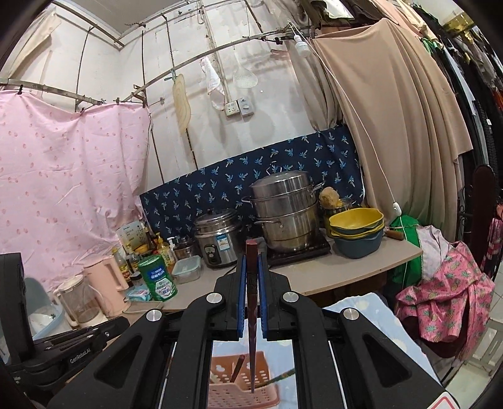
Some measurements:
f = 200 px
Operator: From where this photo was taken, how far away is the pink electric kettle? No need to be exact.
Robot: Approximately 0.59 metres.
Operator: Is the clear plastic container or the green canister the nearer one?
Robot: The green canister.
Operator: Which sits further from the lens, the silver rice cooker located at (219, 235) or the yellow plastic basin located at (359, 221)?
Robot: The silver rice cooker.
